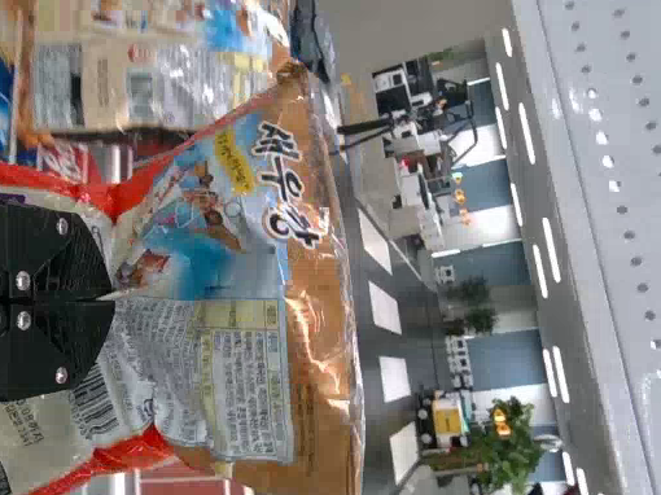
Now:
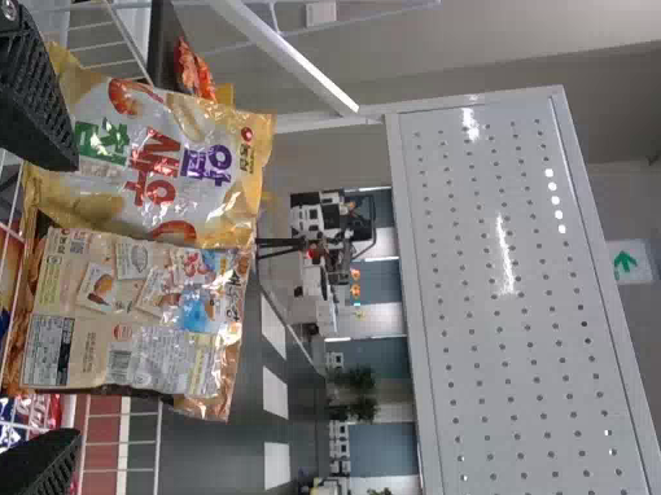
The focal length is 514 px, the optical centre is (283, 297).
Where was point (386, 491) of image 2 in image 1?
[513, 400]
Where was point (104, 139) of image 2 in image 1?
out of view
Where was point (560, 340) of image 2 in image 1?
out of view
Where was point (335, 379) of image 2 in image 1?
[447, 293]
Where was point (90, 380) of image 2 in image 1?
[109, 116]
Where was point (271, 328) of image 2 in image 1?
[373, 243]
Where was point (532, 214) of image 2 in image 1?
out of view
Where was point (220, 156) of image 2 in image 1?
out of view
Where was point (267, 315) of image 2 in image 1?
[367, 229]
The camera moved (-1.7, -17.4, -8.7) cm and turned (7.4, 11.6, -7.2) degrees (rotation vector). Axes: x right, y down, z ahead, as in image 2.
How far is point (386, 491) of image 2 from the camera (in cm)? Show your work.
In image 1: (513, 400)
Lens distortion: small
Corrected for the turn = (513, 400) rotated by (-7.4, -11.6, 7.2) degrees = (385, 484)
Shift in y = 484 − 491 = -7 px, too small to triangulate
Estimated depth ≈ 725.6 cm
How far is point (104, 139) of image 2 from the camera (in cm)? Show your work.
In image 1: out of view, so can't triangulate
Estimated depth ≈ 48.3 cm
